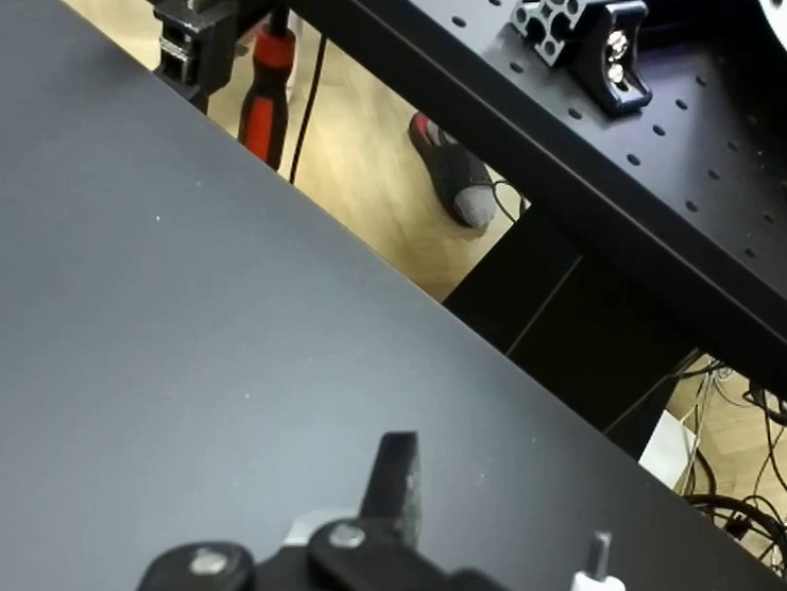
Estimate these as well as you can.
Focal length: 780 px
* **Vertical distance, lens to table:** 24.2 cm
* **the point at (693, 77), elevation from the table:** 6.7 cm
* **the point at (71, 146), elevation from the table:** 0.0 cm
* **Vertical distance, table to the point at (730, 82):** 6.6 cm
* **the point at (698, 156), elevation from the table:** 6.6 cm
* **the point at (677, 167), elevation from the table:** 6.6 cm
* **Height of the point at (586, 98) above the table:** 6.8 cm
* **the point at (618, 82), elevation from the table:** 7.4 cm
